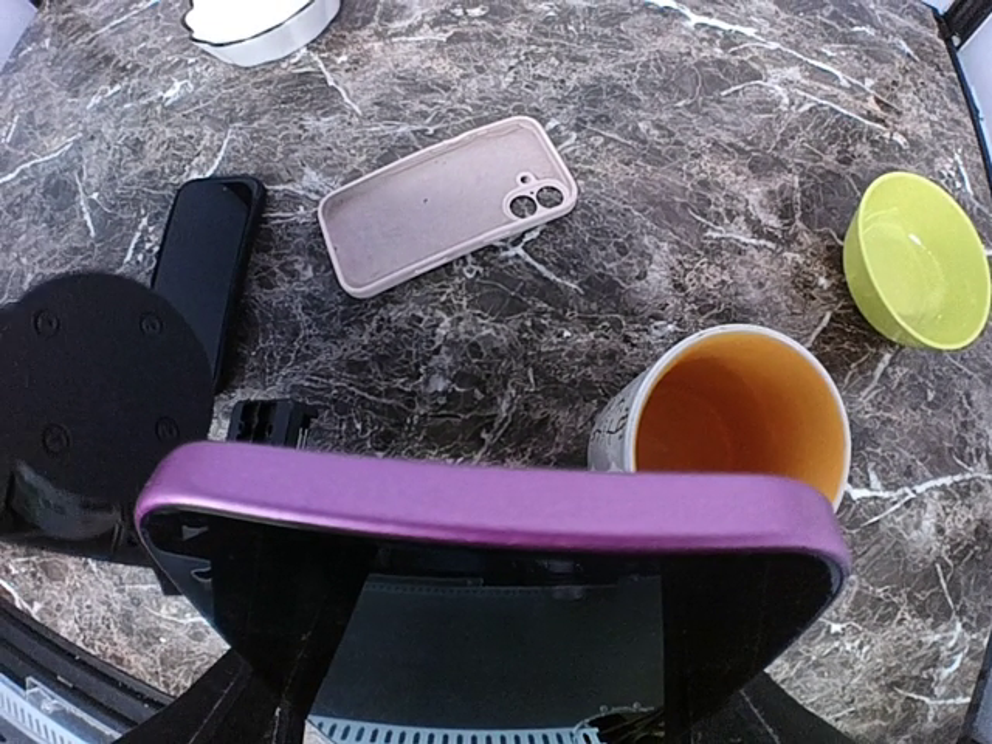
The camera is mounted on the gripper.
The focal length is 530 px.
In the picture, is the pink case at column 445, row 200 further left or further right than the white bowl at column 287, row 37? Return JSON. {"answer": "right"}
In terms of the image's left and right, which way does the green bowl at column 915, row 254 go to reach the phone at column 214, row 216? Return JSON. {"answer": "left"}
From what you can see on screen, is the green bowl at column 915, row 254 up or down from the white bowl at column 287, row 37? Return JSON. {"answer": "down"}
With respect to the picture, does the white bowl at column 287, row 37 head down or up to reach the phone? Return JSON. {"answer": "down"}
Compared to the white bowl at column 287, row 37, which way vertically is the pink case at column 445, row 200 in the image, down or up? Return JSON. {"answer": "down"}
